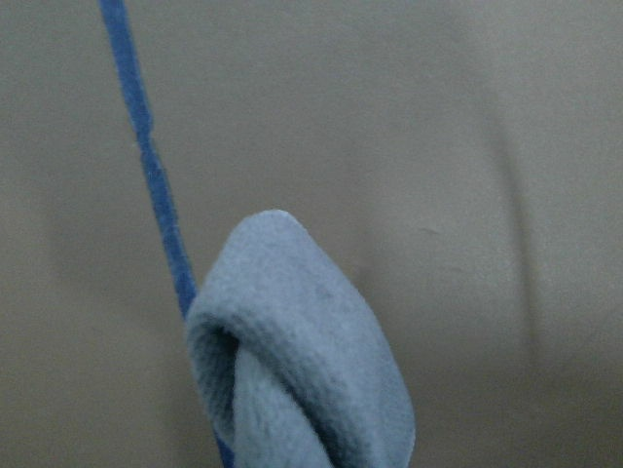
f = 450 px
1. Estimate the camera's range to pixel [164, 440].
The depth is 8.5 inches.
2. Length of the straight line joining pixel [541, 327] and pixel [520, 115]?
My estimate is 3.5 inches.
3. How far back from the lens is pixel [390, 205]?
Approximately 7.3 inches.
